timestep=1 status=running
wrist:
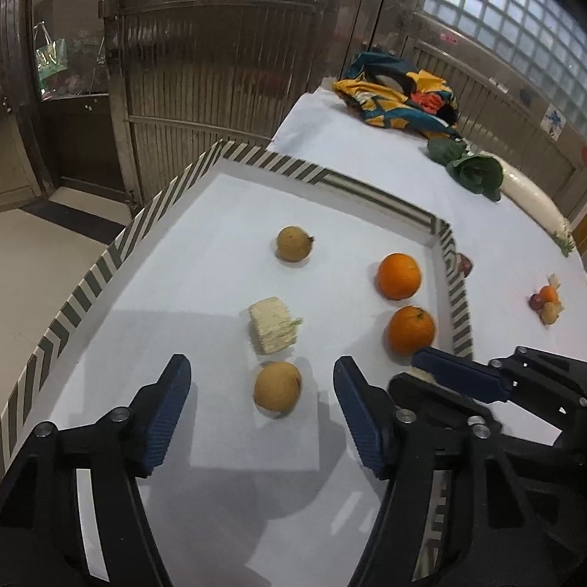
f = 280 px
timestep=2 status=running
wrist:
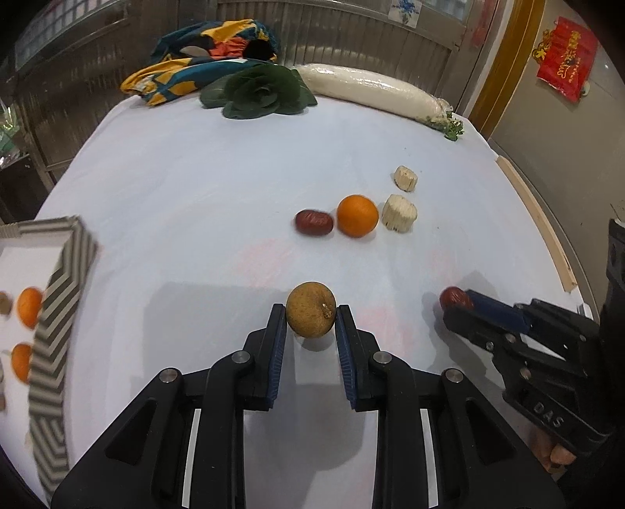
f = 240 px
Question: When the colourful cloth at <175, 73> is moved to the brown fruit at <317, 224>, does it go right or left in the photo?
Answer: Right.

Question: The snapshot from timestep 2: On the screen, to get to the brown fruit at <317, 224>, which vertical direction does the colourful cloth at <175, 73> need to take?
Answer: Down.

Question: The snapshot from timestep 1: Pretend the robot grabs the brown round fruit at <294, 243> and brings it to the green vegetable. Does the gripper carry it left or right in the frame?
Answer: Right.

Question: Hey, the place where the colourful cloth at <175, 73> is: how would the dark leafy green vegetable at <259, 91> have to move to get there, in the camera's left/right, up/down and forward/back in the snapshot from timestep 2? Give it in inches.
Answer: Left by 6in, up by 3in, back by 1in.

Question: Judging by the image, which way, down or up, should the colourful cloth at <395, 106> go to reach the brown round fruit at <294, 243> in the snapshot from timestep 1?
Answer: Down.

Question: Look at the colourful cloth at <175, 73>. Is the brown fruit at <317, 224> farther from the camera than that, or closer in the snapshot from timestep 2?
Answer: Closer.

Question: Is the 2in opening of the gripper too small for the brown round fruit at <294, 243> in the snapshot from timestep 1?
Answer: No.

